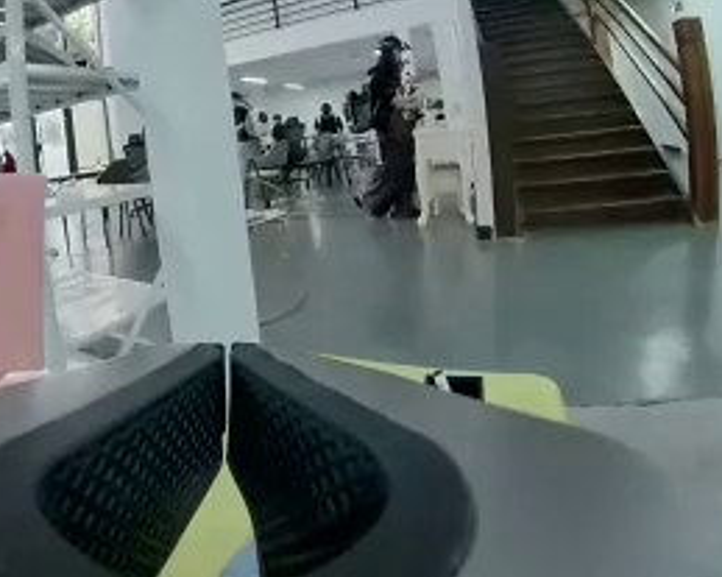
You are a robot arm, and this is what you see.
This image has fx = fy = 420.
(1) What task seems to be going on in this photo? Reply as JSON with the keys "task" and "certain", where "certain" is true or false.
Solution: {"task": "unclear; the gripper is near a yellow object in a large indoor room", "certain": false}
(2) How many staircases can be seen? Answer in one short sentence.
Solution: There is one staircase in view.
(3) Camera distance of point (386, 179)? In meters, please.
Solution: 3.74
(4) Is point (137, 218) at a shallower depth than the spot @ (4, 277)? (yes/no)
Solution: no
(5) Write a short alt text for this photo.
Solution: Gripper view of an indoor hall with people and tables
(6) Not the pixel distance, the real one: how far is the spot @ (4, 277) from point (386, 179)? In meters, please.
Solution: 3.75
